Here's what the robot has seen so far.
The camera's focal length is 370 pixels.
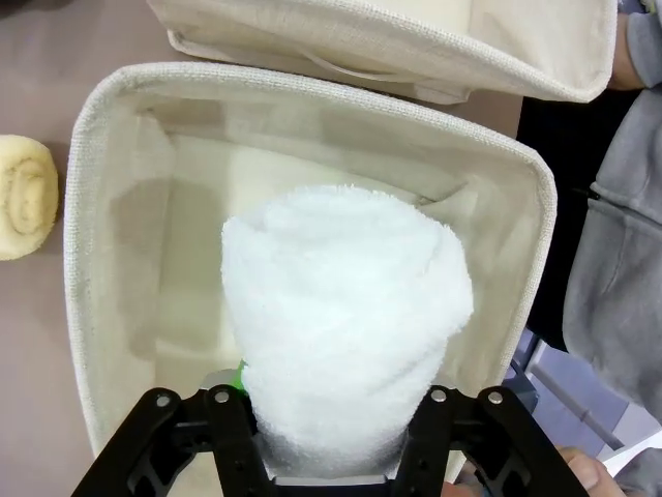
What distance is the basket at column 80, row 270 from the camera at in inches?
Approx. 5 in

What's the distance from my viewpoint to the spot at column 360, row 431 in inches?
Approx. 4 in

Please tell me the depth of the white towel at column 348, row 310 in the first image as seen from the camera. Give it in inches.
Approx. 3 in

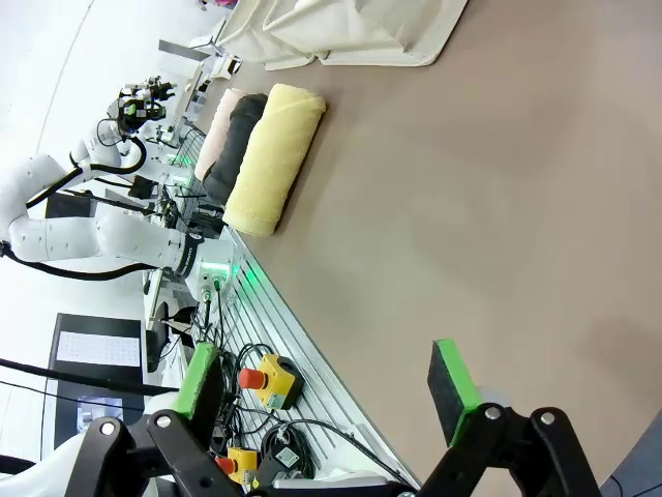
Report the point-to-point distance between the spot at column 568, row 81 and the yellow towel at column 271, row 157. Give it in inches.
Approx. 14 in

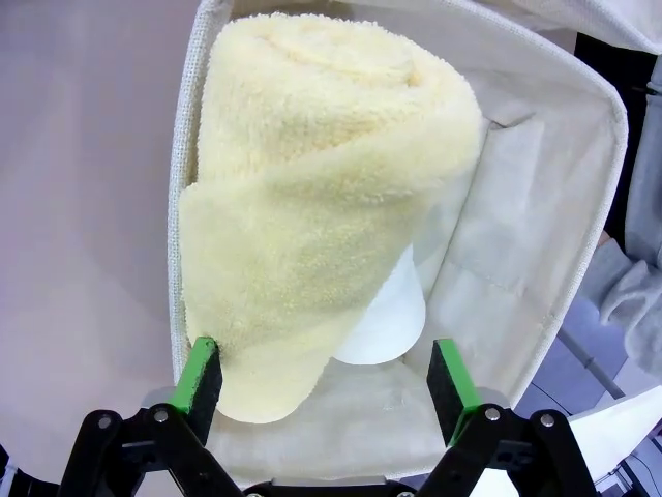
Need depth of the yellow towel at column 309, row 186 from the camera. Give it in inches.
Approx. 3 in

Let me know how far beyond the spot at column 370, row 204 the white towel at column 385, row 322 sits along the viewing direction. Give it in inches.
Approx. 6 in

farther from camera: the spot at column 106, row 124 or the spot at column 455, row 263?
The spot at column 455, row 263

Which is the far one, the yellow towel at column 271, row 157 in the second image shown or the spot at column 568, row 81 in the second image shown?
The yellow towel at column 271, row 157 in the second image shown

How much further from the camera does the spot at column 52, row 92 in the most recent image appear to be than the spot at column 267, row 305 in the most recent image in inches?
Approx. 3 in

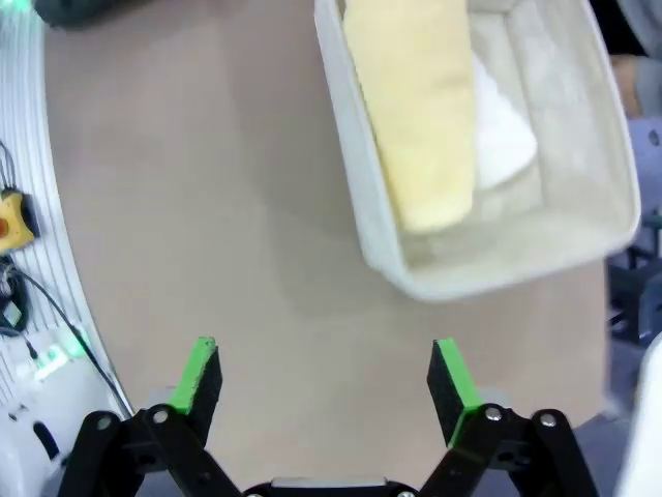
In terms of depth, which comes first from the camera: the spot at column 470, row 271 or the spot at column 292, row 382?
The spot at column 470, row 271

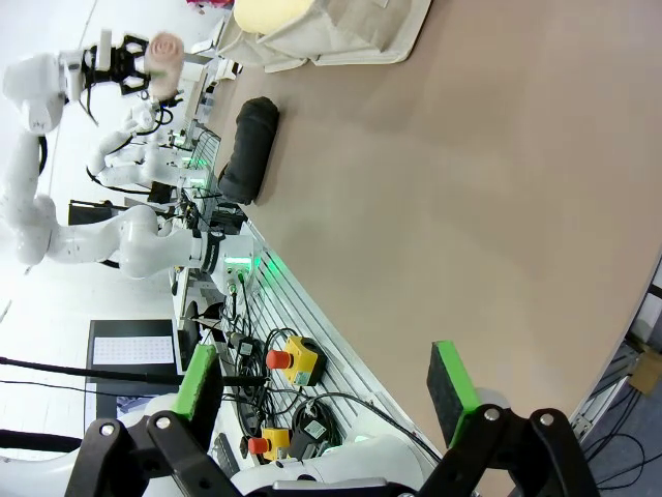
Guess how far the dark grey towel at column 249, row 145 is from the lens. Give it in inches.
Approx. 27 in

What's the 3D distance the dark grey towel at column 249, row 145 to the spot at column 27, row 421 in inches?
Approx. 137 in

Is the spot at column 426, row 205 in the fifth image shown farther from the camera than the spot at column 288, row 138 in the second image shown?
No

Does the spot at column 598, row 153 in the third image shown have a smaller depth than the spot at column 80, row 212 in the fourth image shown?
Yes

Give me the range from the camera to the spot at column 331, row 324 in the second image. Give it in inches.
Approx. 15 in

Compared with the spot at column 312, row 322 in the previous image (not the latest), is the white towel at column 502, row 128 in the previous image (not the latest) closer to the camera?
Yes

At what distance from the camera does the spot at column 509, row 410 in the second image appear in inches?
Approx. 4 in

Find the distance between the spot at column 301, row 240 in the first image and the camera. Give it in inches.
Approx. 4 in

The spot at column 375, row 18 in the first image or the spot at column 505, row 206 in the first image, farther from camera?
The spot at column 505, row 206 in the first image

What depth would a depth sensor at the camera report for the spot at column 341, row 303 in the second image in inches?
Approx. 15 in

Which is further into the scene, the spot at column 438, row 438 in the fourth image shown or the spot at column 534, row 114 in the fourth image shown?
The spot at column 438, row 438 in the fourth image shown

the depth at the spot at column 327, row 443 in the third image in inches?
Approx. 10 in

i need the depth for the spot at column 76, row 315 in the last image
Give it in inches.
Approx. 139 in

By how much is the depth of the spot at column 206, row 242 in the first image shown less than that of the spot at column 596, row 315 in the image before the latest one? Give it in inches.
5 in

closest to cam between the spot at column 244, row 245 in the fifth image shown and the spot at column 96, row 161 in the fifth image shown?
The spot at column 244, row 245 in the fifth image shown

